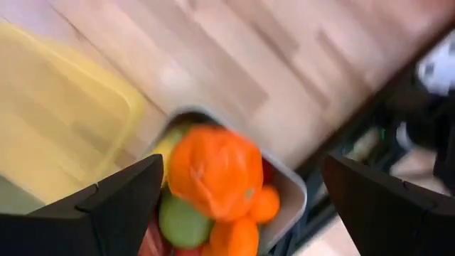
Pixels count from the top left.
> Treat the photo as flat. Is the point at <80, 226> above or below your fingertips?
In the photo, the point at <80, 226> is below the fingertips.
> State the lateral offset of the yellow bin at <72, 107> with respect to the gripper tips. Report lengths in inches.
Probably 7.0 inches to the left.
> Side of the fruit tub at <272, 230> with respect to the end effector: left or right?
Right for the fruit tub at <272, 230>.
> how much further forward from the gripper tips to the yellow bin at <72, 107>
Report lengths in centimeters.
Approx. 14.6 centimeters.
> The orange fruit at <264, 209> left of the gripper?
no
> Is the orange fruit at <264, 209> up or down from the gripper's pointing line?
The gripper should go down.
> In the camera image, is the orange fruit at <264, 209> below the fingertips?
Yes.
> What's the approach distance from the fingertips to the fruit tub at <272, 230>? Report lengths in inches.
2.7 inches in the pointing direction.
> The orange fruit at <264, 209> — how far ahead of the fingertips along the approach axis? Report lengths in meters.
Close to 0.064 meters.
